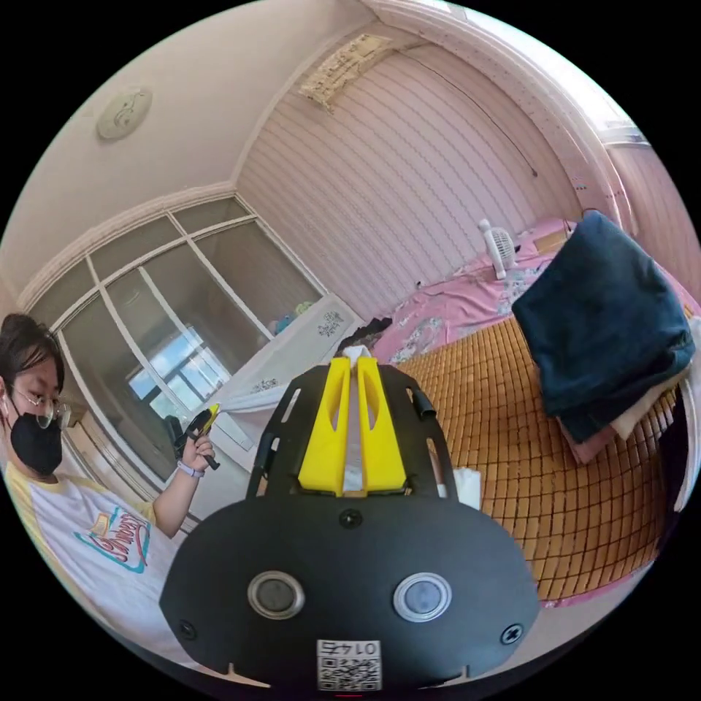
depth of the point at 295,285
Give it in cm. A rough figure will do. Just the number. 205
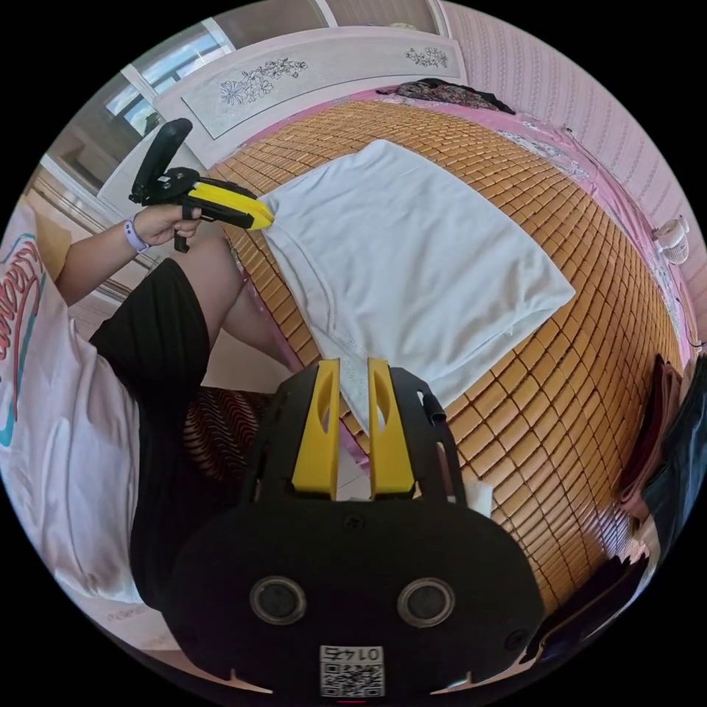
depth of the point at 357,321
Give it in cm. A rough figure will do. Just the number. 22
